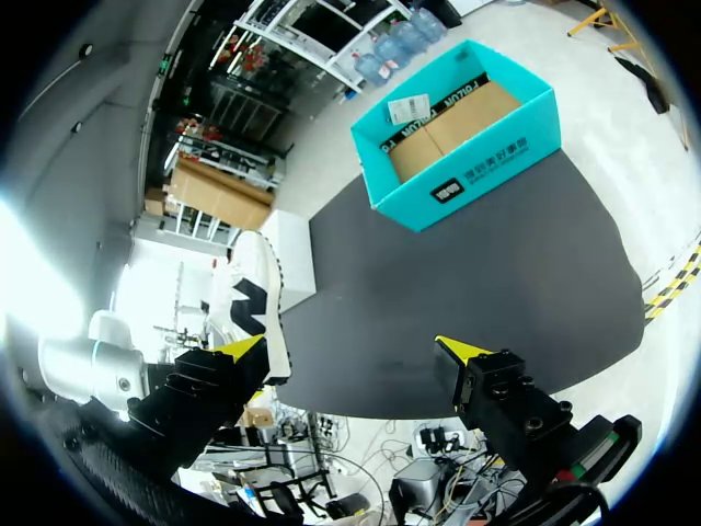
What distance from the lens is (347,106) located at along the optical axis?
250.3 cm

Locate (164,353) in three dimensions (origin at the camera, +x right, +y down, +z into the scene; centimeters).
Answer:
(-137.5, 69.8, 118.1)

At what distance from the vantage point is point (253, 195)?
3.399 m

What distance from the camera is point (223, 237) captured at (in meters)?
5.010

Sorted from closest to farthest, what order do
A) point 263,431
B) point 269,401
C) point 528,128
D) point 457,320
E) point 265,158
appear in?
point 528,128 → point 457,320 → point 263,431 → point 269,401 → point 265,158

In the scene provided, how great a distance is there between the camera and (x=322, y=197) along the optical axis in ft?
7.846

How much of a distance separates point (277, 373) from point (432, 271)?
359mm

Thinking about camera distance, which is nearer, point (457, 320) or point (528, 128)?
point (528, 128)

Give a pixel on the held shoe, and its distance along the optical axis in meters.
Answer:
(253, 295), 0.353 meters

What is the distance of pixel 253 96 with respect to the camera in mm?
3174

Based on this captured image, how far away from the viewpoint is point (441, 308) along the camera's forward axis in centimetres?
43.7

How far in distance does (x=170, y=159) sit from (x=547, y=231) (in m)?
5.291

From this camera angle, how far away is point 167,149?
3079mm

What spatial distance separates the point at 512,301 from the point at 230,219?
4.079m

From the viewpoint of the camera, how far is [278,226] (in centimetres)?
77.1

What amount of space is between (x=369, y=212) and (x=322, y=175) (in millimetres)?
2056

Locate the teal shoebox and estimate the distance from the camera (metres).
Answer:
(471, 176), 0.358 metres

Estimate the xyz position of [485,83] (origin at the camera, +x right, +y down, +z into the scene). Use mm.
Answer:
(349, -456, 400)

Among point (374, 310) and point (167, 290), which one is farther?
point (167, 290)
